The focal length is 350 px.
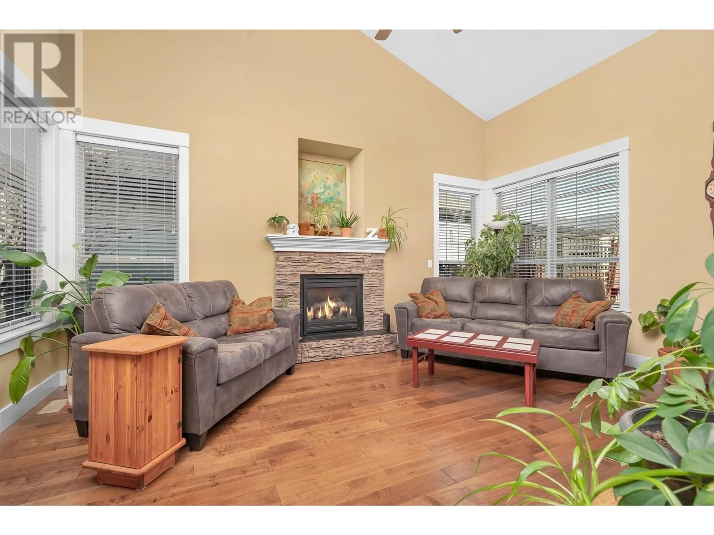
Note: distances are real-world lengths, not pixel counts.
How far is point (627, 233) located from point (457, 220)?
2230 millimetres

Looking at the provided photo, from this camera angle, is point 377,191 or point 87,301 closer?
point 87,301

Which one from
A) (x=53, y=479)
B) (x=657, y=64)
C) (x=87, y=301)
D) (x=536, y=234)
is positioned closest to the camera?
(x=53, y=479)

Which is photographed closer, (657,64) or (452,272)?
(657,64)

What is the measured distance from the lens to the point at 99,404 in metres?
1.67

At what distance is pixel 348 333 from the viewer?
444cm

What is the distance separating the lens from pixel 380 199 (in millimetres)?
4828

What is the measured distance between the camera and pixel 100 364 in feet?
5.49

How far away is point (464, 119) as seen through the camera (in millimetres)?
5488

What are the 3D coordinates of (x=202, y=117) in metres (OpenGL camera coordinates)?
(-1.70, 1.65, -3.84)

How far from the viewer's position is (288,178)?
14.1 feet

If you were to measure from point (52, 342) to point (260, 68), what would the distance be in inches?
139

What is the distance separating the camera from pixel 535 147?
190 inches

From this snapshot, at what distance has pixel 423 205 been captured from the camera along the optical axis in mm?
5152

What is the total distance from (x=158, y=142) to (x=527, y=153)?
15.3 feet

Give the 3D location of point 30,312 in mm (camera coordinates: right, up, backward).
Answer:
(-2624, -363, -2809)

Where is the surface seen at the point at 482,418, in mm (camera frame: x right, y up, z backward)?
(862, -1038, -2410)

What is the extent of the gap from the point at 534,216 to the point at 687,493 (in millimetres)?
4932

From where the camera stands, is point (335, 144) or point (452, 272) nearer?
point (335, 144)

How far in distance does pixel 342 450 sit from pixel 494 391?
5.27ft

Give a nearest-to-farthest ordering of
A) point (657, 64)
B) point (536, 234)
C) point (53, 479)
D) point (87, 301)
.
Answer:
point (53, 479) < point (87, 301) < point (657, 64) < point (536, 234)

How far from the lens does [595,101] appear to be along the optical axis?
409 cm

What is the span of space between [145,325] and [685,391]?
2.48 metres
